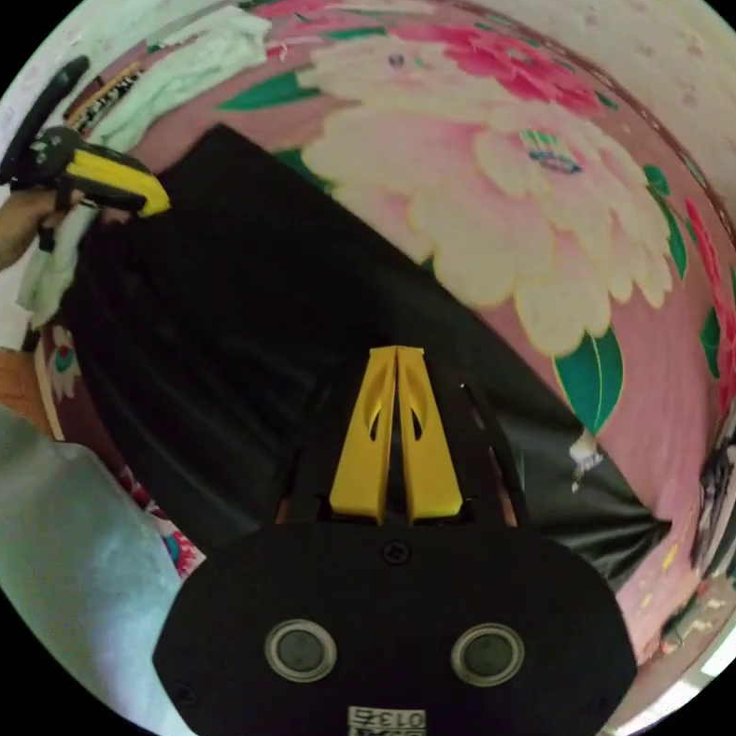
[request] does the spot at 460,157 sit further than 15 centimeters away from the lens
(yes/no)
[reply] yes
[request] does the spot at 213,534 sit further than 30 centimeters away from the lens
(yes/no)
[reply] no
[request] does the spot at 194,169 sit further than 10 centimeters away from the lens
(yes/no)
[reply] yes
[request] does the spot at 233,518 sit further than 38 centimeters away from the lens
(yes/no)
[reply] no
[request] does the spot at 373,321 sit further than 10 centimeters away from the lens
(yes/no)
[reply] yes
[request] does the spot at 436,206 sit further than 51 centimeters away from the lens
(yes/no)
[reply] no
